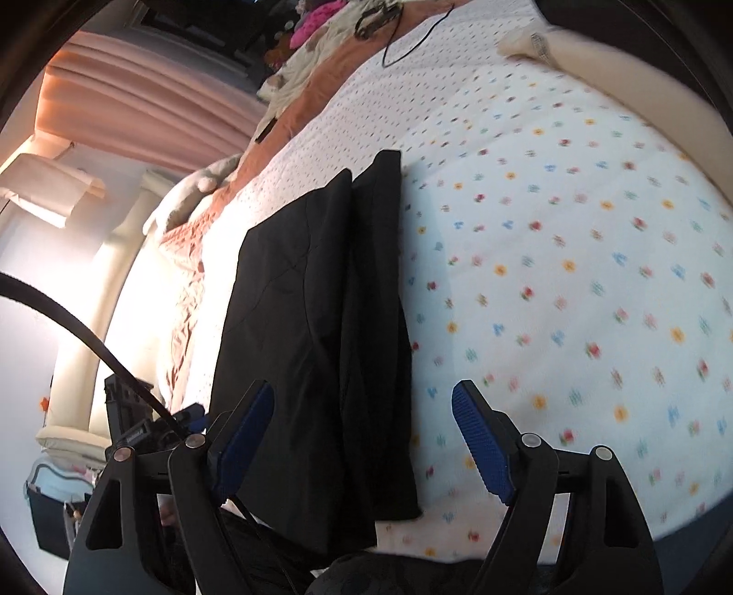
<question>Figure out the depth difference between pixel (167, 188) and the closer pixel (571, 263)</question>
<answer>Pixel (167, 188) is farther from the camera than pixel (571, 263) by 130.2 cm.</answer>
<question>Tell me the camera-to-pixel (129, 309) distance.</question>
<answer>Looking through the camera, pixel (129, 309) is about 120.7 cm away.</answer>
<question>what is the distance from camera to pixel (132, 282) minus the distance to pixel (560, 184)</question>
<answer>With pixel (560, 184) set to zero depth, pixel (132, 282) sits at 110.9 cm.</answer>
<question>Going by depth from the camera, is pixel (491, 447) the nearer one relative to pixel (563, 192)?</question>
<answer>Yes.</answer>
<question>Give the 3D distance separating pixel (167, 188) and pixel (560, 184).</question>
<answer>The Euclidean distance from pixel (167, 188) to pixel (560, 184) measures 203.4 cm.</answer>
